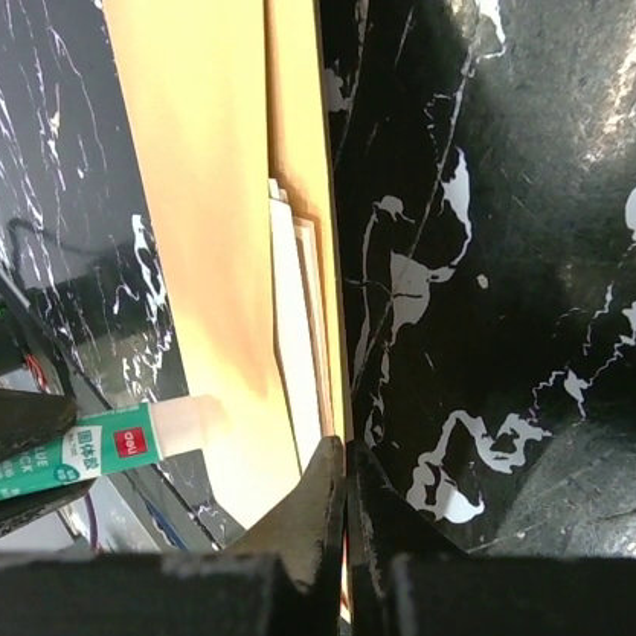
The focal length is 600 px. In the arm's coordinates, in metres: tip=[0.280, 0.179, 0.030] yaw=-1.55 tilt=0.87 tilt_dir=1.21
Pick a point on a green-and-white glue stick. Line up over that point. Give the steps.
Green-and-white glue stick: at (134, 435)
Spot straight below the gripper: (410, 410)
Offset right in the picture ~ -0.062 m
Offset up in the picture ~ -0.017 m
Picture right, in the arm's axes = (cos(yaw), sin(yaw)) = (cos(-1.55), sin(-1.55)) = (0.021, -1.000)
Picture up, in the arm's axes = (-sin(yaw), cos(yaw)) = (1.000, 0.021)
Move = offset right * picture right + offset up * picture up = -0.062 * (0.021, -1.000) + (-0.017) * (1.000, 0.021) = (-0.018, 0.062) m
New position = tip + move = (0.280, 0.179) + (-0.018, 0.062) = (0.262, 0.241) m
Distance to move = sqrt((-0.018)**2 + 0.062**2) = 0.065 m
Lined up to begin with (within 0.02 m)? 0.065 >= 0.02, so no
